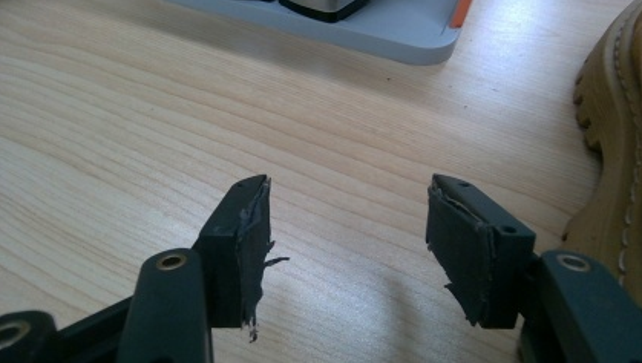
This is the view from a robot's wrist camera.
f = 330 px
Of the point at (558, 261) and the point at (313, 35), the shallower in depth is the point at (558, 261).
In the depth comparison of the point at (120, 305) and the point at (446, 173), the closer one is the point at (120, 305).
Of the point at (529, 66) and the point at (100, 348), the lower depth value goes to the point at (100, 348).
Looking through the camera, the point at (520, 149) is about 16.8 centimetres away.
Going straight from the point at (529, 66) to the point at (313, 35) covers 13.9 centimetres.
